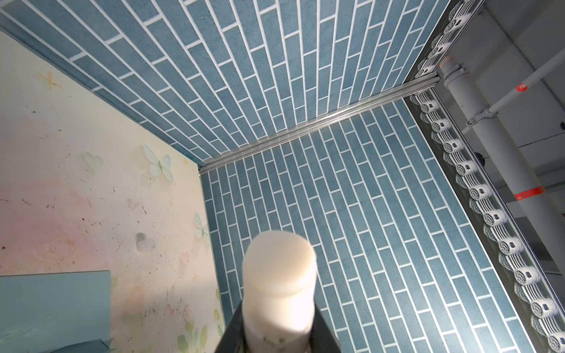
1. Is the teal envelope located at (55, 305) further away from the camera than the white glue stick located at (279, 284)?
yes
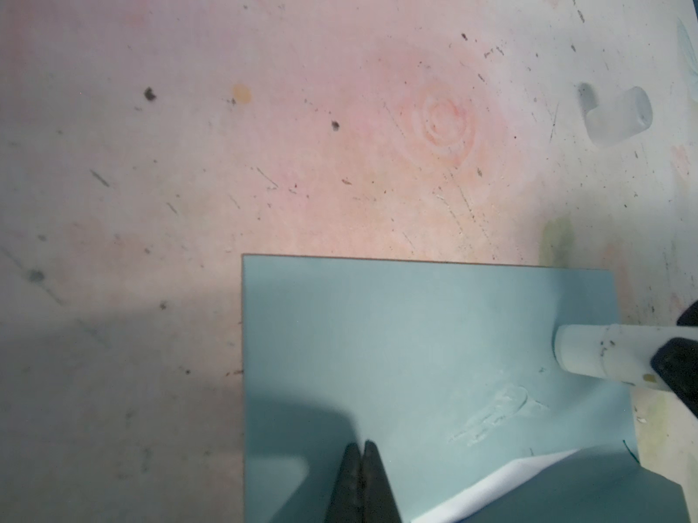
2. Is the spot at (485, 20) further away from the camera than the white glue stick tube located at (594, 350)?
yes
